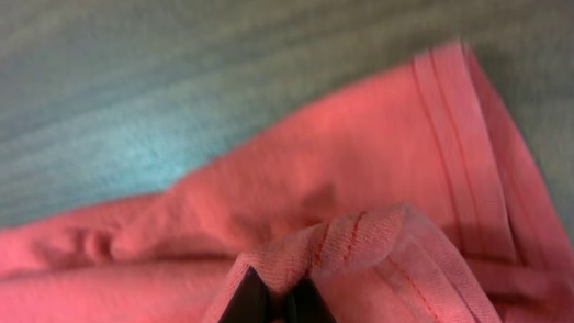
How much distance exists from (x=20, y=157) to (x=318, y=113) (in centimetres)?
18.9

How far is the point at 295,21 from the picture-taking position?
0.481 feet

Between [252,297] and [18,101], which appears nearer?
[252,297]

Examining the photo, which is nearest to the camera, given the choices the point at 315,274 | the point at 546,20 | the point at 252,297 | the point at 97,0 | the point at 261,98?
the point at 252,297

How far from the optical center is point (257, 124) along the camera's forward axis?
15.4 centimetres

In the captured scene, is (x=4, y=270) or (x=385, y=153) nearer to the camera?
(x=385, y=153)

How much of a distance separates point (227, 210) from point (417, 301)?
7.4cm

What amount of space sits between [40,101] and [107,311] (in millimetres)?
127

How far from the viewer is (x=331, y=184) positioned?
0.128 m

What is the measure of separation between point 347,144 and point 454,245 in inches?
1.88

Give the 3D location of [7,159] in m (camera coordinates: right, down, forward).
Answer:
(-0.171, -0.001, 0.213)

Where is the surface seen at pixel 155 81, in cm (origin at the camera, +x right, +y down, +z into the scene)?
(-6.5, -3.9, 17.3)

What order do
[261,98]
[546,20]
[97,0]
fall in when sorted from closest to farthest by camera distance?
[546,20] → [261,98] → [97,0]

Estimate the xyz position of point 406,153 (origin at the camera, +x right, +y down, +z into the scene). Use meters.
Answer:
(0.040, -0.003, 0.118)

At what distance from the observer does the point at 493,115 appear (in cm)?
11.2

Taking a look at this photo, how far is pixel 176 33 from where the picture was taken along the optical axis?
0.168m

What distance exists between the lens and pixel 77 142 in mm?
192

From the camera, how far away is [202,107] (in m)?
0.163

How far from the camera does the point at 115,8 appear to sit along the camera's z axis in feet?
0.594

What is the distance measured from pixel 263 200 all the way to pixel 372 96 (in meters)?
0.055

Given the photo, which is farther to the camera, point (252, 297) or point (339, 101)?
point (339, 101)

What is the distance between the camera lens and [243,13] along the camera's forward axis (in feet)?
0.508

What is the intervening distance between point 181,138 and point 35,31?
0.123m
